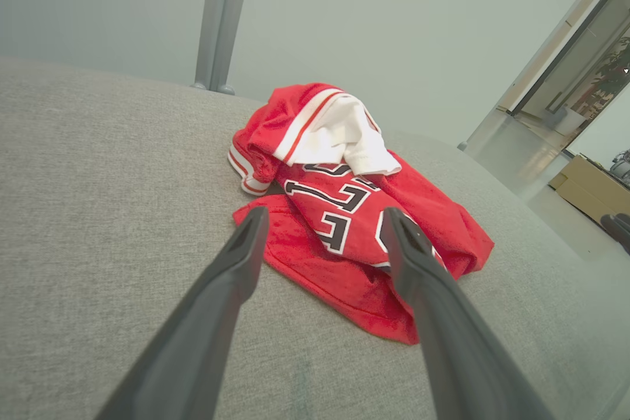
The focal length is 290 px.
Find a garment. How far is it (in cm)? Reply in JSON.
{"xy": [325, 249], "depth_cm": 20.4}
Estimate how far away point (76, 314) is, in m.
0.136
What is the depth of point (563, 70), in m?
4.056
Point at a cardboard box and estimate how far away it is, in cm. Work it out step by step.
Location: (585, 184)
Edges: (590, 217), (617, 179)
Apparent size = sqrt((617 - 590)^2 + (217 - 179)^2) = 47 px
Physical size: about 30.1 cm
Depth = focal length * physical size / apparent size = 290 * 30.1 / 47 = 185.7 cm
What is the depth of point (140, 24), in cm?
53.6
